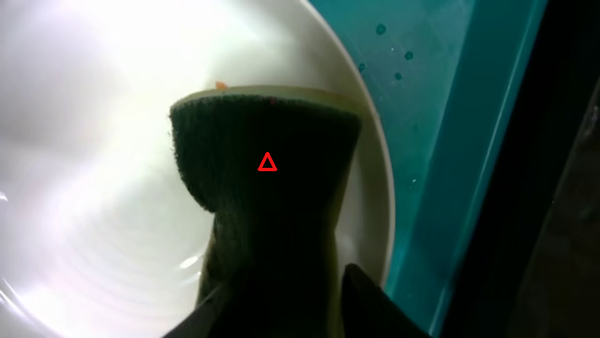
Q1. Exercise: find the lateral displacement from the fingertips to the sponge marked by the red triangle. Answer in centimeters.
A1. Left by 0.9 cm.

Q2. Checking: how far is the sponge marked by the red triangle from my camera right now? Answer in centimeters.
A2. 9.0 cm.

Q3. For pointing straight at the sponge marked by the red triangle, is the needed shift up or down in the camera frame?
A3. Up.

